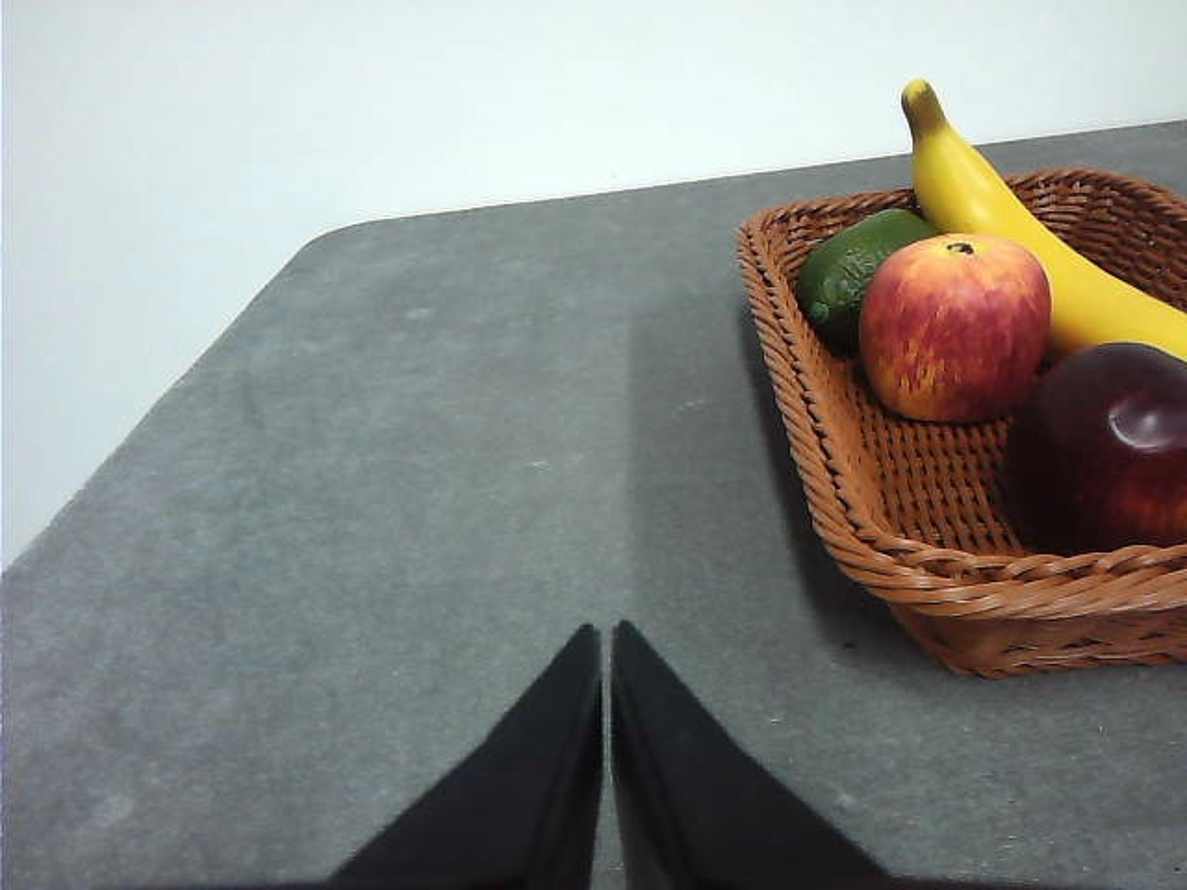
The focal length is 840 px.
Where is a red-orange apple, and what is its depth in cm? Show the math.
Location: (954, 325)
Edges: (955, 234), (955, 421)
Size in pixels = 421 − 234 = 187 px
Real size ≈ 7.3 cm
Distance from the camera = focal length × real size ÷ size in pixels = 840 × 7.3 ÷ 187 = 32.8 cm
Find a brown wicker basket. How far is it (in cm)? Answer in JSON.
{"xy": [904, 495], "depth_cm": 30.7}
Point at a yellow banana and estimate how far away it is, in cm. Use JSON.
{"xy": [961, 193], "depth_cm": 38.2}
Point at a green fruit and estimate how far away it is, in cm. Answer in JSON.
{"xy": [839, 269], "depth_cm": 37.7}
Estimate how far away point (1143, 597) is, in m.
0.195
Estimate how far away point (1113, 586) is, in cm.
19.7
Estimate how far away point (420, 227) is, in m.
0.712
